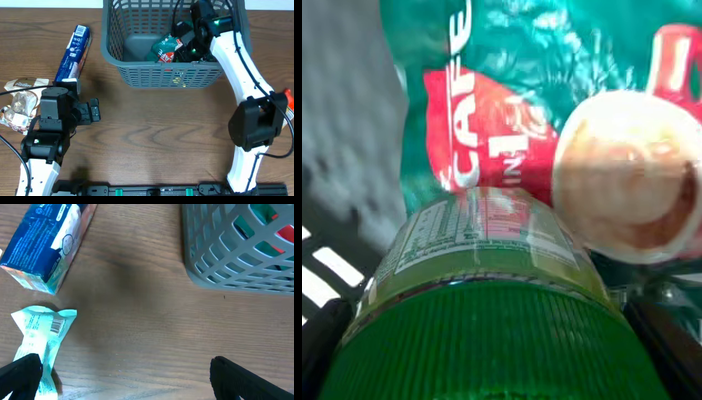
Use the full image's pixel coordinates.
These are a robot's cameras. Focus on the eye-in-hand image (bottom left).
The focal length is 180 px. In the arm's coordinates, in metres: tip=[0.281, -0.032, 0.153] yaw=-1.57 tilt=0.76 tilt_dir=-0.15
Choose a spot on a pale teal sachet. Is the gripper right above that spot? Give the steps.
Pale teal sachet: pixel (43, 332)
Where the gripper would land: (107, 358)
Offset right in the picture ~ -0.080 m
Offset up in the picture ~ 0.030 m
Picture right, in the arm's axes = (cos(yaw), sin(yaw)) = (cos(-1.57), sin(-1.57)) = (0.001, -1.000)
Picture up, in the arm's axes = (-sin(yaw), cos(yaw)) = (1.000, 0.001)
Move = offset right * picture right + offset up * picture up = -0.080 * (0.001, -1.000) + 0.030 * (1.000, 0.001) = (0.030, 0.080) m
New position = tip + move = (0.281, -0.032) + (0.030, 0.080) = (0.311, 0.048) m
Distance to move = sqrt(0.030**2 + 0.080**2) = 0.085 m
Lined up (within 0.02 m)? 0.085 >= 0.02, so no
